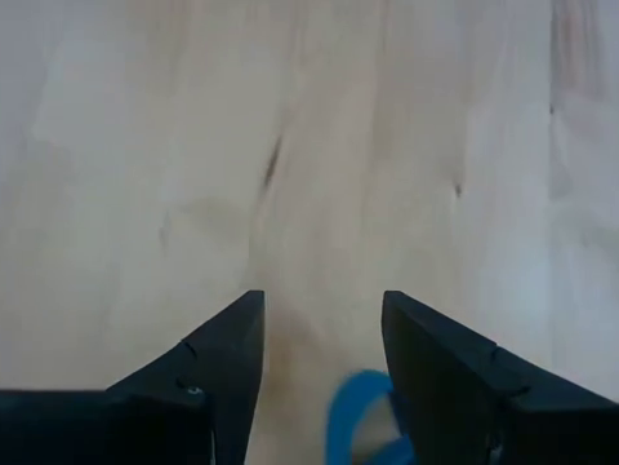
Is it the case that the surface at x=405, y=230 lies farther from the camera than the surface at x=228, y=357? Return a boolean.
True
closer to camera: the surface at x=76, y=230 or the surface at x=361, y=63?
The surface at x=76, y=230.
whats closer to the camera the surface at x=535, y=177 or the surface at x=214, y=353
The surface at x=214, y=353.
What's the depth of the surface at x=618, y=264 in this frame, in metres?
Around 0.212 m.
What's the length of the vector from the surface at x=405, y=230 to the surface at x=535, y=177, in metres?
Around 0.076 m.
